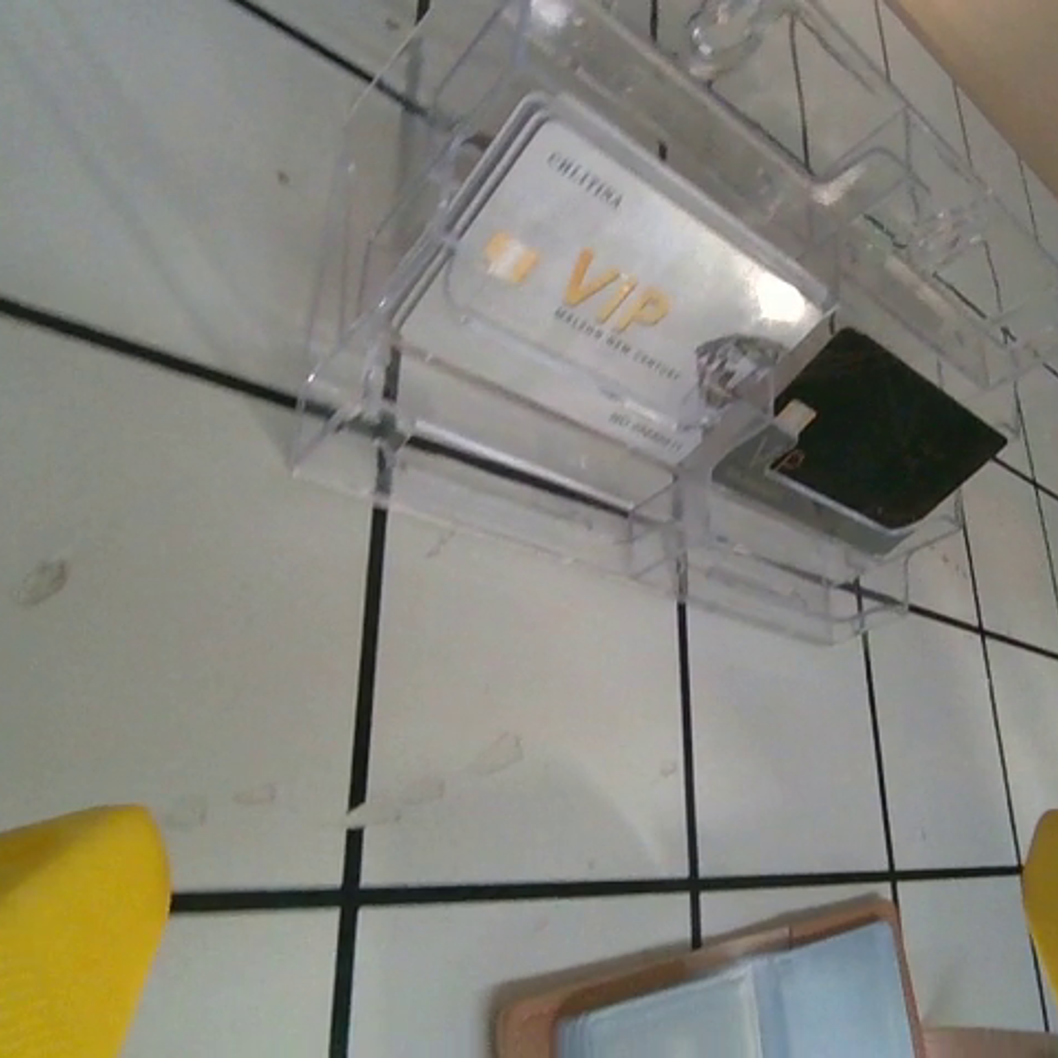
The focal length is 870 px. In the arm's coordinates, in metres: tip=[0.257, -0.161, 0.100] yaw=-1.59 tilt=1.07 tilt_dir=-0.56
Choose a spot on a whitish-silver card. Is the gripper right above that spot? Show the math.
Whitish-silver card: at (607, 287)
Spot straight below the gripper: (240, 865)
Error right in the image ≈ 0.039 m
Error up in the image ≈ 0.115 m
Image right, in the arm's axes = (cos(yaw), sin(yaw)) = (cos(-1.59), sin(-1.59)) = (-0.019, -1.000)
Image up, in the arm's axes = (-sin(yaw), cos(yaw)) = (1.000, -0.019)
Move = error right * image right + error up * image up = 0.039 * (-0.019, -1.000) + 0.115 * (1.000, -0.019) = (0.114, -0.041) m
New position = tip + move = (0.257, -0.161) + (0.114, -0.041) = (0.371, -0.202) m
Distance to move = sqrt(0.114^2 + (-0.041)^2) = 0.121 m
Lined up (within 0.02 m)? 0.121 >= 0.02, so no
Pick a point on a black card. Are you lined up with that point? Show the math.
Black card: at (876, 430)
Spot straight below the gripper: (240, 865)
Error right in the image ≈ 0.137 m
Error up in the image ≈ 0.115 m
Image right, in the arm's axes = (cos(yaw), sin(yaw)) = (cos(-1.59), sin(-1.59)) = (-0.019, -1.000)
Image up, in the arm's axes = (-sin(yaw), cos(yaw)) = (1.000, -0.019)
Move = error right * image right + error up * image up = 0.137 * (-0.019, -1.000) + 0.115 * (1.000, -0.019) = (0.112, -0.139) m
New position = tip + move = (0.257, -0.161) + (0.112, -0.139) = (0.369, -0.300) m
Distance to move = sqrt(0.112^2 + (-0.139)^2) = 0.179 m
Lined up (within 0.02 m)? 0.179 >= 0.02, so no
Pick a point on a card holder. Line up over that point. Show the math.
Card holder: at (728, 1019)
Spot straight below the gripper: (240, 865)
Error right in the image ≈ 0.124 m
Error up in the image ≈ -0.034 m
Image right, in the arm's axes = (cos(yaw), sin(yaw)) = (cos(-1.59), sin(-1.59)) = (-0.019, -1.000)
Image up, in the arm's axes = (-sin(yaw), cos(yaw)) = (1.000, -0.019)
Move = error right * image right + error up * image up = 0.124 * (-0.019, -1.000) + (-0.034) * (1.000, -0.019) = (-0.036, -0.123) m
New position = tip + move = (0.257, -0.161) + (-0.036, -0.123) = (0.221, -0.284) m
Distance to move = sqrt((-0.036)^2 + (-0.123)^2) = 0.128 m
Lined up already (within 0.02 m)? 0.128 >= 0.02, so no
